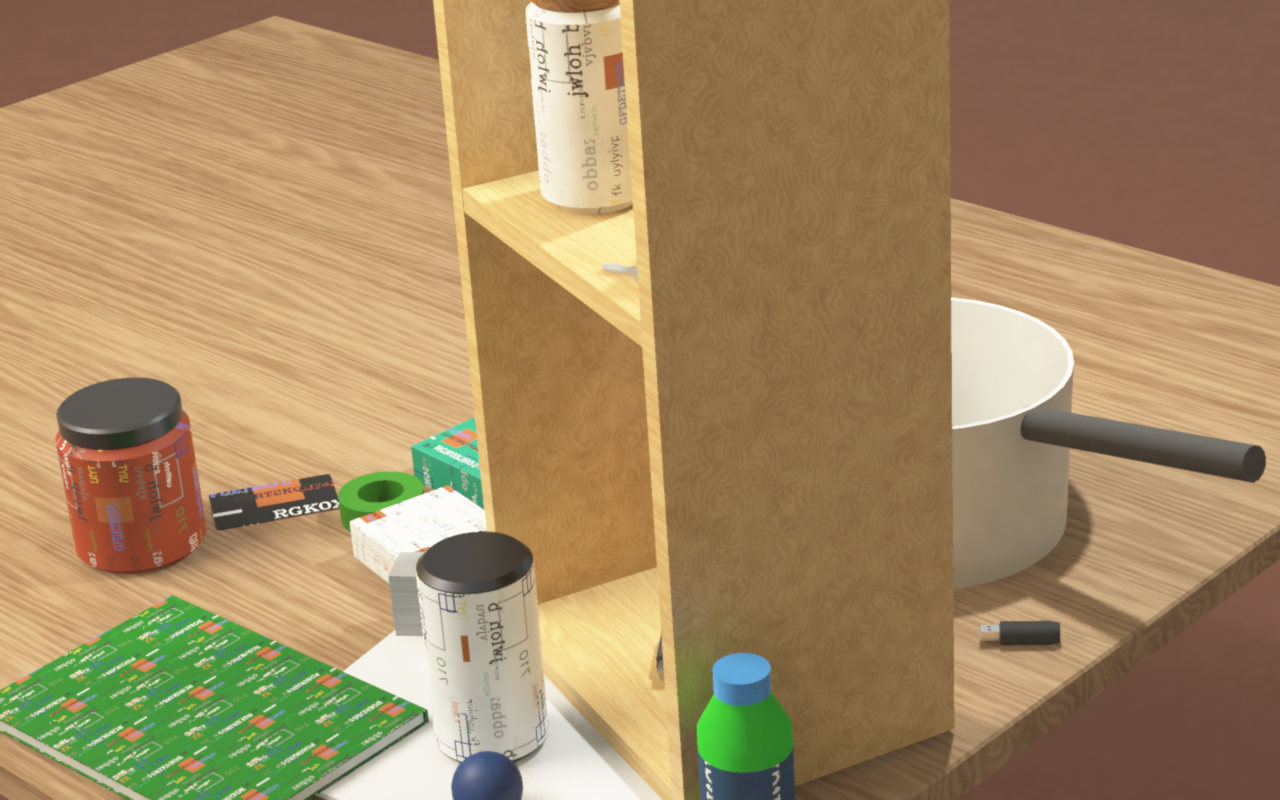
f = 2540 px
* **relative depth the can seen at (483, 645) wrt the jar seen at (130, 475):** -0.2 m
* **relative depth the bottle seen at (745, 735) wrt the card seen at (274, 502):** -0.4 m
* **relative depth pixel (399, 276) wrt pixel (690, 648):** 0.8 m
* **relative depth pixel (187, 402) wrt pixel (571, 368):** 0.4 m
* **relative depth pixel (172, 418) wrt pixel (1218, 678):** -1.2 m
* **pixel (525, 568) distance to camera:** 1.4 m
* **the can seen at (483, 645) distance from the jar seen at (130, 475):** 0.3 m
